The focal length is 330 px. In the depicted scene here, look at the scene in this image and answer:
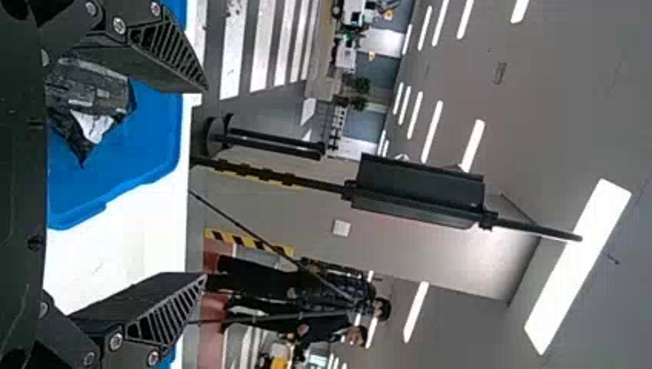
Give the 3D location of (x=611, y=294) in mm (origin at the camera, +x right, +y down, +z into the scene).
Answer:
(1590, 622, 1840)

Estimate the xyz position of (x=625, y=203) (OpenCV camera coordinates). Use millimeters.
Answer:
(1700, 116, 1877)

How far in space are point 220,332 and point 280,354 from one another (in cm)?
467.4

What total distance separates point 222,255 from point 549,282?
111.84 inches

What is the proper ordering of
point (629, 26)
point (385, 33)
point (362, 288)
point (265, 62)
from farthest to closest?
point (385, 33) → point (265, 62) → point (362, 288) → point (629, 26)

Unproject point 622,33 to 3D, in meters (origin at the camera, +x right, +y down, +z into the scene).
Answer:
(2.052, -1.046, 2.294)

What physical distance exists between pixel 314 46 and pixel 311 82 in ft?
2.424

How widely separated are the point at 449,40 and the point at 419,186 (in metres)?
6.363

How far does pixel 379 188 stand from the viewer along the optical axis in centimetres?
185.5

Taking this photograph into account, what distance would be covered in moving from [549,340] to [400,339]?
359.3cm

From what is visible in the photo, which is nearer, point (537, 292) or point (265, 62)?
point (537, 292)

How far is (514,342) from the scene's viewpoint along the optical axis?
8.600 ft

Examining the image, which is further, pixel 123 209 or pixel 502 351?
pixel 502 351

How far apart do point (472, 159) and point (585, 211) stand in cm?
222.7

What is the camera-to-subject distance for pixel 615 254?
1.869 meters

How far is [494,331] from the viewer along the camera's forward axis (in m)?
2.931

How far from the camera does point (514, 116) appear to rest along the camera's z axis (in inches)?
138.22

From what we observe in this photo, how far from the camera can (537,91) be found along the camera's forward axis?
10.423 feet

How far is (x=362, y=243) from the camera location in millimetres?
2782

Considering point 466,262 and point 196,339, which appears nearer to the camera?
point 466,262

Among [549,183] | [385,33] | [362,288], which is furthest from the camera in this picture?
[385,33]

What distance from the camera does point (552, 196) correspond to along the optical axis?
2.600 meters

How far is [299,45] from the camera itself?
5.162 meters
